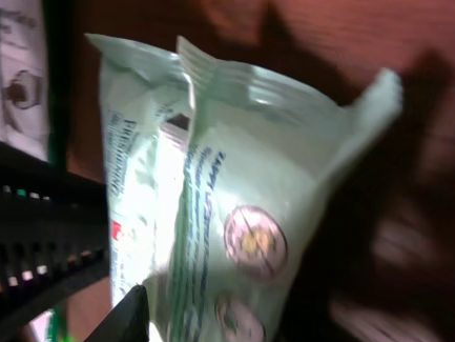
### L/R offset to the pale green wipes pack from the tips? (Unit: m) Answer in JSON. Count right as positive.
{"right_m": 0.008}

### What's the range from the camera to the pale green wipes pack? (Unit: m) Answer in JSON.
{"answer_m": 0.072}

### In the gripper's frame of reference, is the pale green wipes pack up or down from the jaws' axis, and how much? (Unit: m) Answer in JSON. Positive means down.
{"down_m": -0.049}

